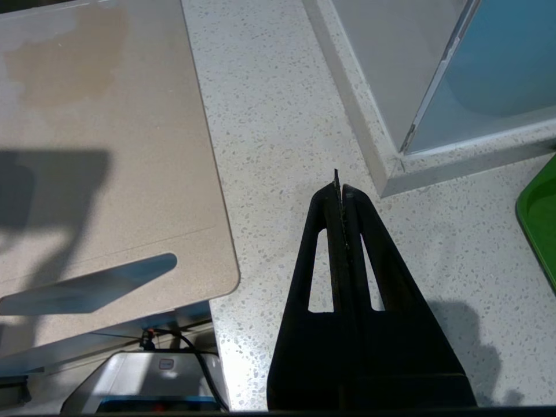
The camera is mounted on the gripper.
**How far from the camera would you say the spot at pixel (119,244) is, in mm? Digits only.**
322

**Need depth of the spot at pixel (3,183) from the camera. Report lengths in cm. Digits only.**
34.7

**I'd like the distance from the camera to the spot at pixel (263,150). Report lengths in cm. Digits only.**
34.4

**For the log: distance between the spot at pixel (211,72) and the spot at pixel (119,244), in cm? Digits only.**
18.4

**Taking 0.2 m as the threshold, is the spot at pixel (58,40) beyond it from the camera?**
yes

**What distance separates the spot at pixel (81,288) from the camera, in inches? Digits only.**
12.3

